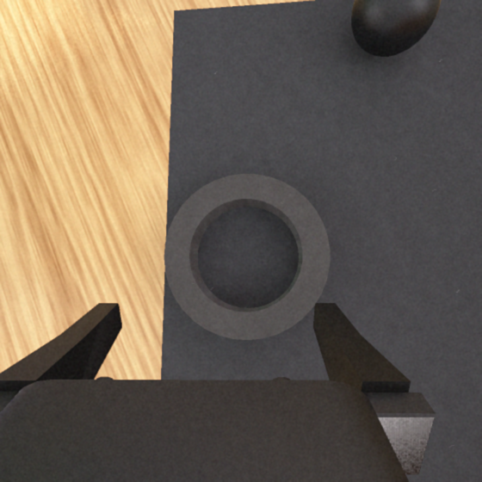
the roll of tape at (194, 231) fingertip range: 10.4 cm.
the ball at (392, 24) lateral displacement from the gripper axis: Right: 10.4 cm.
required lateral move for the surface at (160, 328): Left.
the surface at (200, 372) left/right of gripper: Left.
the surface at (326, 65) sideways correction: Right: 7.4 cm.
